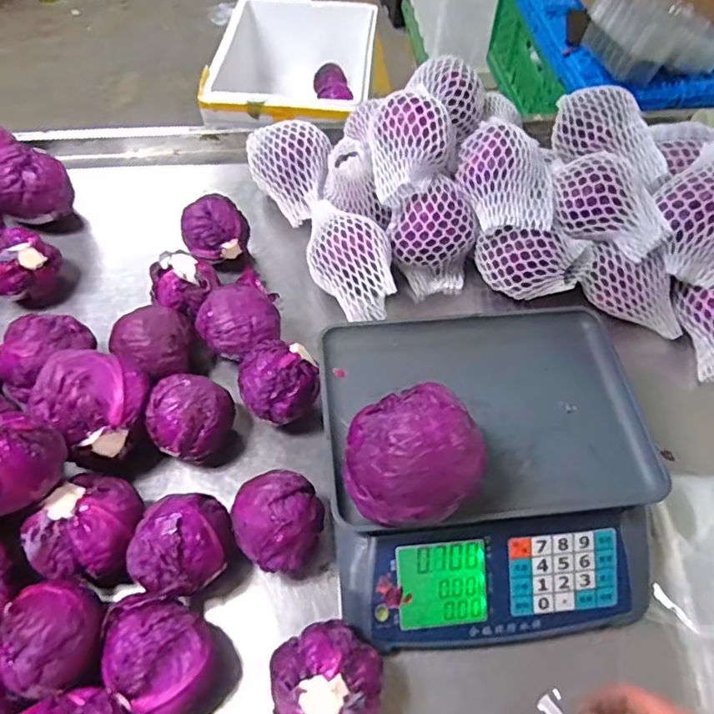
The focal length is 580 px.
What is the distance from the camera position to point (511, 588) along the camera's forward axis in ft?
1.903

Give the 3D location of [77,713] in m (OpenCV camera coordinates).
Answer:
(-0.233, 0.298, 0.483)

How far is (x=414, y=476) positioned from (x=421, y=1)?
2245 mm

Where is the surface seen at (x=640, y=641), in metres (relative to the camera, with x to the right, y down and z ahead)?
(0.292, 0.293, 0.596)

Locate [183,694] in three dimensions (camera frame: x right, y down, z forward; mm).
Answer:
(-154, 299, 514)

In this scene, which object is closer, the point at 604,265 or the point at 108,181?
the point at 604,265

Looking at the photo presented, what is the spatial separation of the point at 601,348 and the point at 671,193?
26.9 cm

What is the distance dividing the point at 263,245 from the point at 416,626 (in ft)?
1.985

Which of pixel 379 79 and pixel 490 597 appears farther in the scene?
pixel 379 79

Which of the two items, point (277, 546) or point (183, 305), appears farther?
point (183, 305)

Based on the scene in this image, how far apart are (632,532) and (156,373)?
1.829 ft

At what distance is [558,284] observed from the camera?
0.817 m

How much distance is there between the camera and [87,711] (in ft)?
1.601

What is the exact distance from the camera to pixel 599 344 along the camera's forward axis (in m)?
0.656

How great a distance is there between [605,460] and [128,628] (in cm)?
48.5

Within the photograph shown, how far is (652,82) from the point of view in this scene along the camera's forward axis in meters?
1.143

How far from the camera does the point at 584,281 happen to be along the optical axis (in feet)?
2.700

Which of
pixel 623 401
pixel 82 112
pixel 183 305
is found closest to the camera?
pixel 623 401

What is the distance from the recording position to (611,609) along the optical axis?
594 mm

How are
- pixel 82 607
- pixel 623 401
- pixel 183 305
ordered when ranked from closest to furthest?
pixel 82 607, pixel 623 401, pixel 183 305

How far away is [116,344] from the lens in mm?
707

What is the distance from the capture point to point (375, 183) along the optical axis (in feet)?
2.699

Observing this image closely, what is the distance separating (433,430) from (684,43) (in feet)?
3.573
